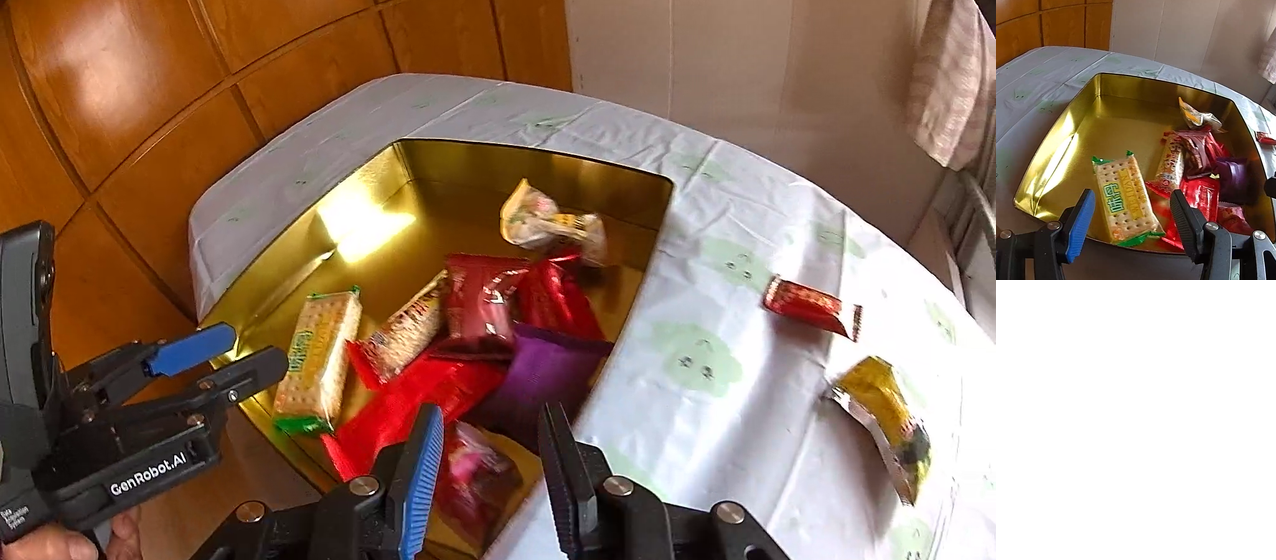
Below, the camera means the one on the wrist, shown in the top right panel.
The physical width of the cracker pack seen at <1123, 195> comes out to 4.9 centimeters.
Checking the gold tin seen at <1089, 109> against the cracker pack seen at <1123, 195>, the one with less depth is the cracker pack.
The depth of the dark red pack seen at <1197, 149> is 21.0 centimeters.
